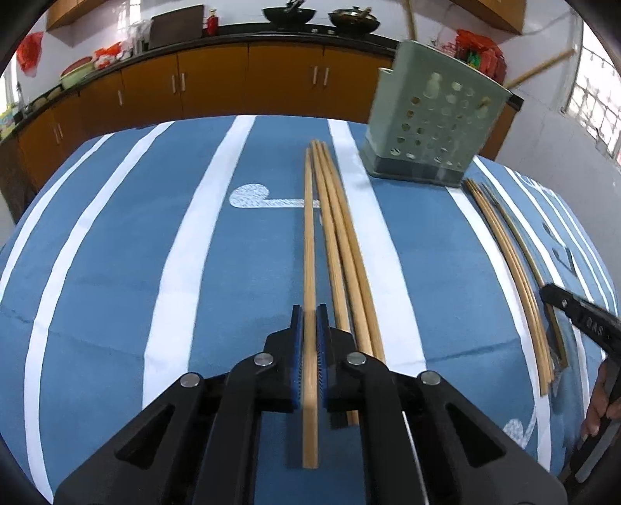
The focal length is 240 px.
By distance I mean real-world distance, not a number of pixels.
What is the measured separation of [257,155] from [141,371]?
216mm

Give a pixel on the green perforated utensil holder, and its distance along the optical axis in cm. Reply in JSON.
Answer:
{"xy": [431, 121], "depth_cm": 17.7}

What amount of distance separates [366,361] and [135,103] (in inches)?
62.07

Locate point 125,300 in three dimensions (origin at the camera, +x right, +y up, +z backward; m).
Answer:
(-0.118, -0.031, -0.117)

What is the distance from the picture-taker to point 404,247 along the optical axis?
17.2cm

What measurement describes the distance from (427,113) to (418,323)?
17.8cm

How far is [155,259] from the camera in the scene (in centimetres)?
13.9

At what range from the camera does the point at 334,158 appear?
242mm

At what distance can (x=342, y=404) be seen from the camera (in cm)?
6.5

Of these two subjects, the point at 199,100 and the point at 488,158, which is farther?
the point at 488,158

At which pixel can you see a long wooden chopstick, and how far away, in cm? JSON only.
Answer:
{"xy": [309, 241], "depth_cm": 15.8}

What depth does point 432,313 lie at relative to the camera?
0.14m

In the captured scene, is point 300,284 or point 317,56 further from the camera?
point 317,56

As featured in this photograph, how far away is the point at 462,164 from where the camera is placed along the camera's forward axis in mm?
220

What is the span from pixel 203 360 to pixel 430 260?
16.6 centimetres

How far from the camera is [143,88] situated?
84.3cm

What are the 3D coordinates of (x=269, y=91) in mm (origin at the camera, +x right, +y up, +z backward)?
(-211, 845, -1046)

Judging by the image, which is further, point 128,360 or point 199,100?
point 199,100

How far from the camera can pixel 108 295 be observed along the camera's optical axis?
0.12 meters
